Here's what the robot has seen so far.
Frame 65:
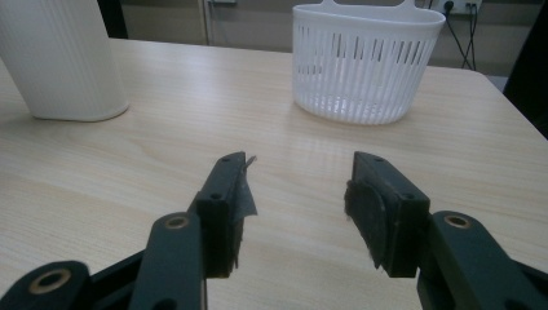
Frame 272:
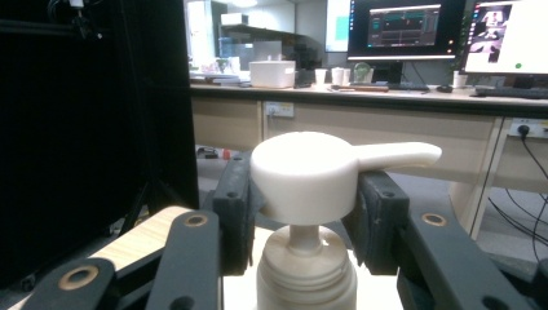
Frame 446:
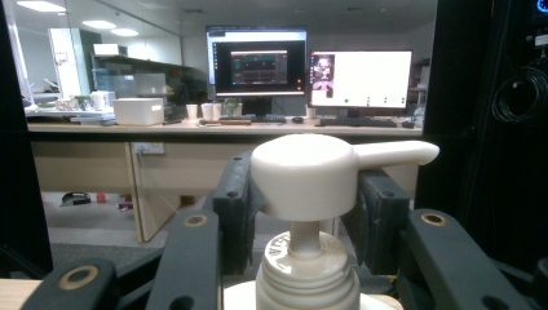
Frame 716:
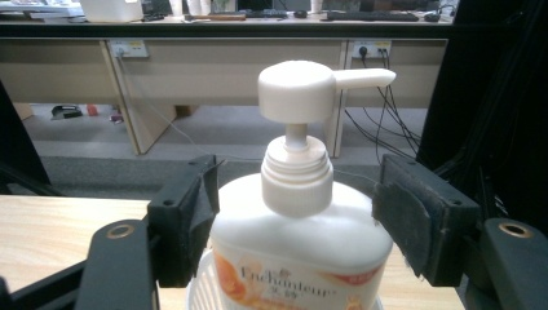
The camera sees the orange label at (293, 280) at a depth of 13.7 centimetres.
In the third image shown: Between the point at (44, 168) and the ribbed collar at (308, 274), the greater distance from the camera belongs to the point at (44, 168).
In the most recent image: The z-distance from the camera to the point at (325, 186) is 13.1 centimetres.
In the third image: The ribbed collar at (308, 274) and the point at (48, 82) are 546.9 centimetres apart.
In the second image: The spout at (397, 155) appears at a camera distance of 9.2 centimetres.
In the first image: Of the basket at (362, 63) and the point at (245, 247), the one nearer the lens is the point at (245, 247).
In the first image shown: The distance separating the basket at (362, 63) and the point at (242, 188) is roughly 19.5 centimetres.
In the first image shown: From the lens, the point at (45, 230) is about 16.5 centimetres away.
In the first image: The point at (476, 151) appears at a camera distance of 24.6 centimetres.
